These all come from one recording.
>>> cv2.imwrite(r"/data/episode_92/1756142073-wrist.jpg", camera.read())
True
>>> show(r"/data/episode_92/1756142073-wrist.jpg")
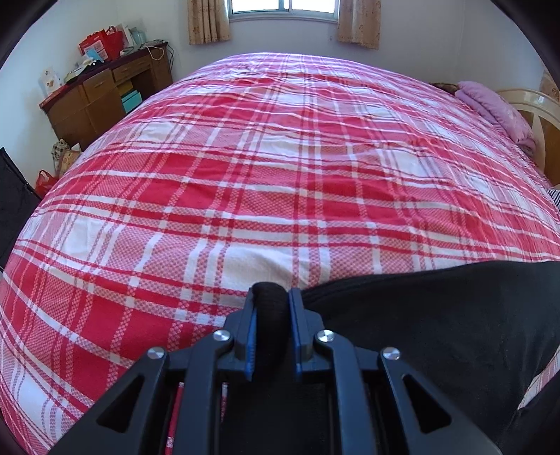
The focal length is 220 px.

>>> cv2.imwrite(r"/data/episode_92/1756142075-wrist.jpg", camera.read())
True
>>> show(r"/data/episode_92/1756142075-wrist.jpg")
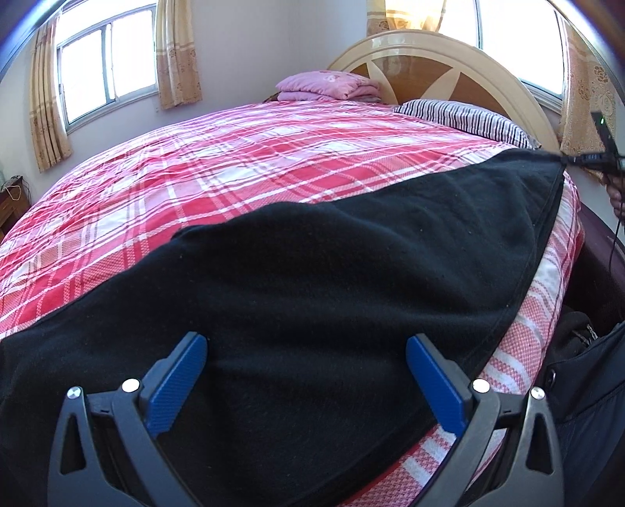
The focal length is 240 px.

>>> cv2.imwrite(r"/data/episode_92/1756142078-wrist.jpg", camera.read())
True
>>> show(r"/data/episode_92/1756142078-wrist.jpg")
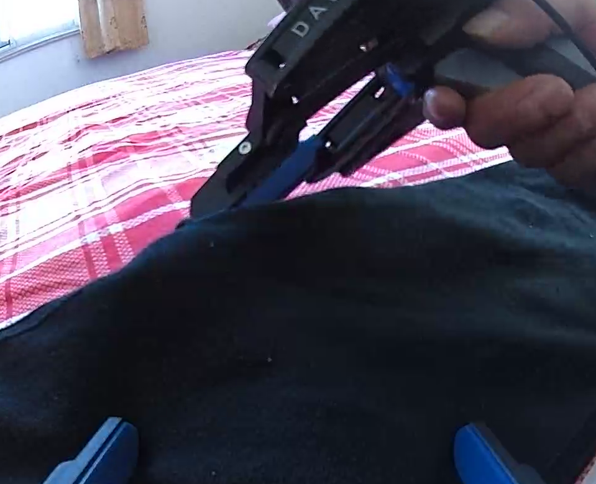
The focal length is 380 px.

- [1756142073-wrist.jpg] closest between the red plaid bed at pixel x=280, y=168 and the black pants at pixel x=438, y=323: The black pants.
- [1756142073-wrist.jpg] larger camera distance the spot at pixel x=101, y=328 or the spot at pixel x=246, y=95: The spot at pixel x=246, y=95.
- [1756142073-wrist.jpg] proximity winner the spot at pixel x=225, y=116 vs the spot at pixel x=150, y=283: The spot at pixel x=150, y=283.
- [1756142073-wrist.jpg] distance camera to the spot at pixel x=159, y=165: 18.8 cm.
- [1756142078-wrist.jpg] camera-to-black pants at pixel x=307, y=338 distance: 12.1 cm.
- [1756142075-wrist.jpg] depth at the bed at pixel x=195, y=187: 23.6 cm.
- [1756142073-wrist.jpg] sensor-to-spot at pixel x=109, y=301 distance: 10.2 cm.
